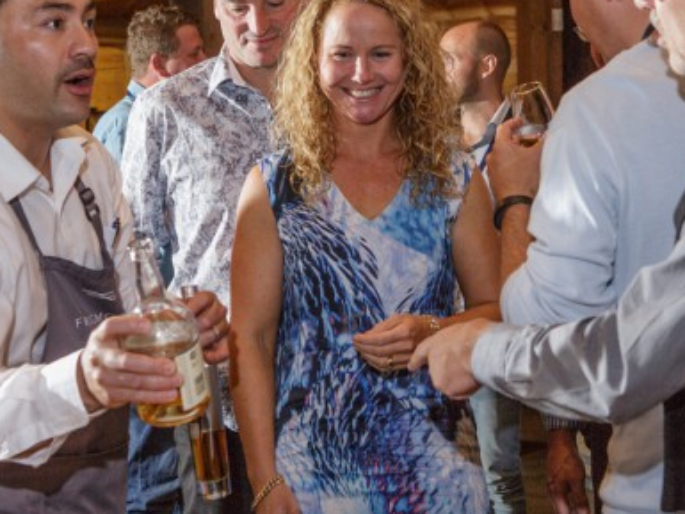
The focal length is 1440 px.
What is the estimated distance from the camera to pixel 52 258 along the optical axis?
2640mm

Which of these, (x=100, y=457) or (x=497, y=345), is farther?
(x=100, y=457)

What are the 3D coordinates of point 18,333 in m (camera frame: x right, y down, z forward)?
(-0.58, 0.14, 2.59)

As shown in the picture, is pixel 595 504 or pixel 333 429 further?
pixel 595 504

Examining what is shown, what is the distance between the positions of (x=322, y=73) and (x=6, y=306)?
0.88 meters

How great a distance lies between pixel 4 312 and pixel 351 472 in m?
0.75

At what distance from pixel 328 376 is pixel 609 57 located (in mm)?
816

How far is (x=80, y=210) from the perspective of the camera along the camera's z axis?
282cm

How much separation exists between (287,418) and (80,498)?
44cm

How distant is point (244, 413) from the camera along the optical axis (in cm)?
286

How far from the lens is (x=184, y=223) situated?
3.60m

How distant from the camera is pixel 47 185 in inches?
108

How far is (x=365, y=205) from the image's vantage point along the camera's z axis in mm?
2906

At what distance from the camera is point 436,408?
9.25 ft

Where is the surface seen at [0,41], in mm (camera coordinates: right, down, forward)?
(-656, -414, 2794)

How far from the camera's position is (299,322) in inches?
112

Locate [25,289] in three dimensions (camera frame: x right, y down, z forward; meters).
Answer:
(-0.56, 0.06, 2.59)

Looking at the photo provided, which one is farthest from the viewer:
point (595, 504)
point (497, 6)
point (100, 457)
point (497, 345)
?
point (497, 6)

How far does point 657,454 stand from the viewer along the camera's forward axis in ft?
7.85

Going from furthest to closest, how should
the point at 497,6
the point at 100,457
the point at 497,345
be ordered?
the point at 497,6 → the point at 100,457 → the point at 497,345

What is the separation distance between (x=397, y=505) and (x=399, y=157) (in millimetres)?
721

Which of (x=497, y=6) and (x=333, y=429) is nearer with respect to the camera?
(x=333, y=429)

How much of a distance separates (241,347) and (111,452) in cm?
33
